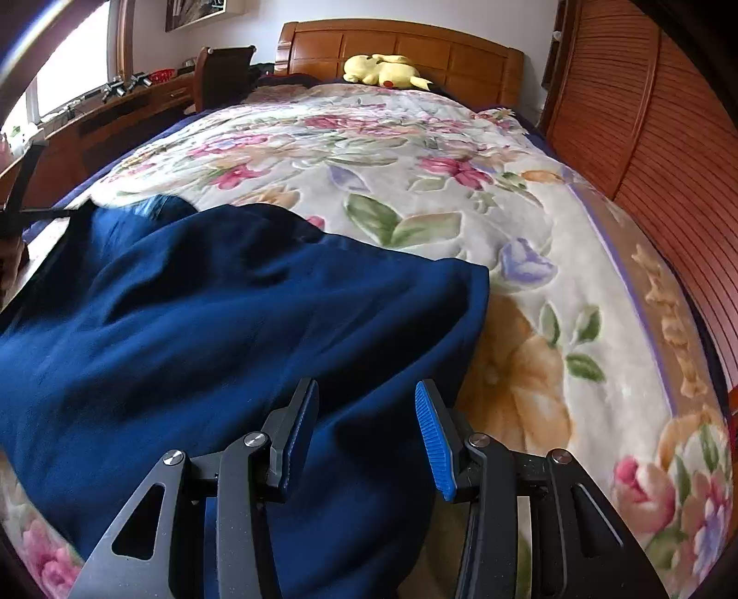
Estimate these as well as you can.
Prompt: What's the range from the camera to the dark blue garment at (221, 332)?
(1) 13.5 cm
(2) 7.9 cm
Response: 1

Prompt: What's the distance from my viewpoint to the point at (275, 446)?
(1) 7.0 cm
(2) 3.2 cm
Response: 1

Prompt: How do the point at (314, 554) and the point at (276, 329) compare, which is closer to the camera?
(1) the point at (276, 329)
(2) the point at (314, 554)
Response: 2

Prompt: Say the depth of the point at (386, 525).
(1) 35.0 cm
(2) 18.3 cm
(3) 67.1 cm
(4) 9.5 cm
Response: 4

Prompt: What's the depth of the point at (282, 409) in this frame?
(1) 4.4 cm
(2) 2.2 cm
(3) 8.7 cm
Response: 3

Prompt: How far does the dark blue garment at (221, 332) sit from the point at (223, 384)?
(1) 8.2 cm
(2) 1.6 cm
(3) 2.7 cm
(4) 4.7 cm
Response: 3

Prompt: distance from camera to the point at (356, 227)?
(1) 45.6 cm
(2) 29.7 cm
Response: 2

